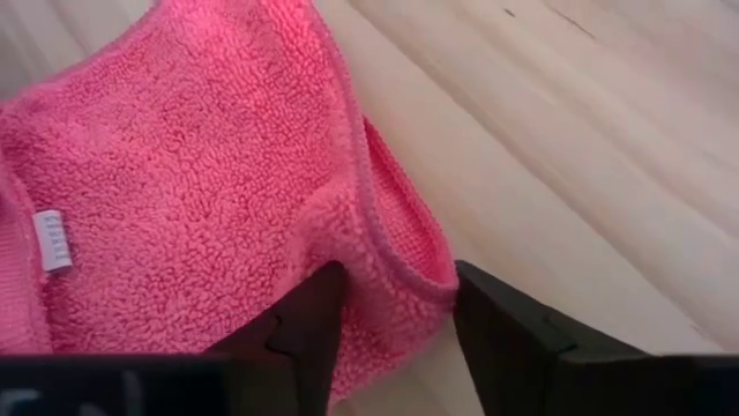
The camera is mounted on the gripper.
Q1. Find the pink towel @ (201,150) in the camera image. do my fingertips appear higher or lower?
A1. lower

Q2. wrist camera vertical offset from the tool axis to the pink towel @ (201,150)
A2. up 0.028 m

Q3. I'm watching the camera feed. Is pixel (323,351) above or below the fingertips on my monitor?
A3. below

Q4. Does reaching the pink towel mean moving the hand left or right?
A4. left

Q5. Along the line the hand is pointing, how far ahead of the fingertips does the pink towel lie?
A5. ~0.036 m

